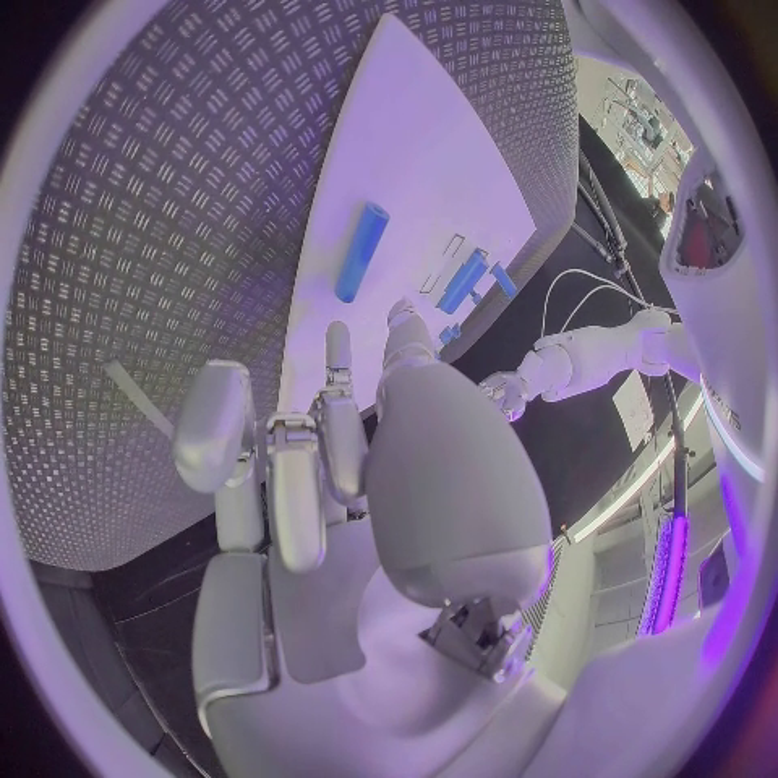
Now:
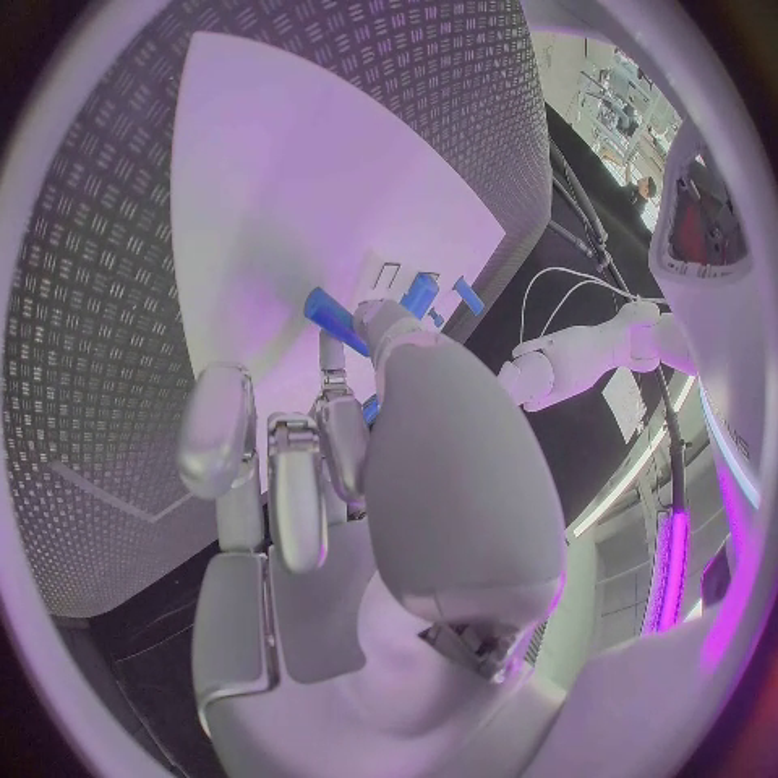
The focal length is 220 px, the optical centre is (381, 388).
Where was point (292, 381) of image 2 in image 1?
[362, 327]
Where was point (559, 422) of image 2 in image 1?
[573, 420]
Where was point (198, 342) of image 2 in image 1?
[311, 263]
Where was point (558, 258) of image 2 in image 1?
[579, 260]
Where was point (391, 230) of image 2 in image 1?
[459, 209]
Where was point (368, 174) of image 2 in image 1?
[455, 162]
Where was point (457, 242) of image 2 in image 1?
[500, 229]
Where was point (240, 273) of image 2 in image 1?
[361, 212]
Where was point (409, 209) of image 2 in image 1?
[474, 195]
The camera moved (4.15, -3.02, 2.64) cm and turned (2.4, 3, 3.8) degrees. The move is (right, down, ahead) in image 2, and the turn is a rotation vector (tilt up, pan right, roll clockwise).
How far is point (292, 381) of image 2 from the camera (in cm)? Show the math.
Match in image 1: (362, 327)
Lens distortion: too large to triangulate
Depth ≈ 16.9 cm
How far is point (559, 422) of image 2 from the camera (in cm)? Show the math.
Match in image 1: (573, 420)
Lens distortion: too large to triangulate
Depth ≈ 85.2 cm
